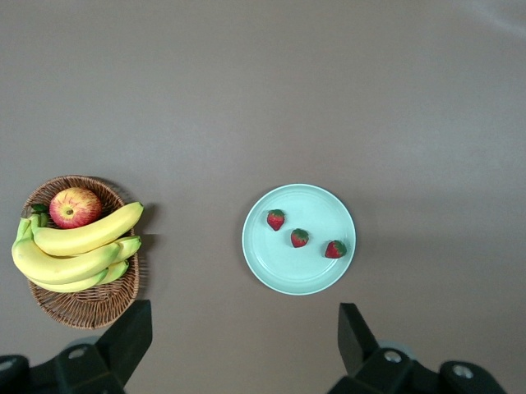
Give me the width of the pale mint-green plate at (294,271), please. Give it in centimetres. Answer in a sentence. In reality, the pale mint-green plate at (294,271) is 19.9 cm wide.
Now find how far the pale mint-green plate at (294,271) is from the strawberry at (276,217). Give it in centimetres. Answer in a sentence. The actual distance between the strawberry at (276,217) and the pale mint-green plate at (294,271) is close to 11.1 cm.
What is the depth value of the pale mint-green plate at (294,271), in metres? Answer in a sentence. The depth of the pale mint-green plate at (294,271) is 0.583 m.
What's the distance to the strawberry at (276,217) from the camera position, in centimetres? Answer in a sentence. From the viewpoint of this photo, the strawberry at (276,217) is 55.0 cm away.
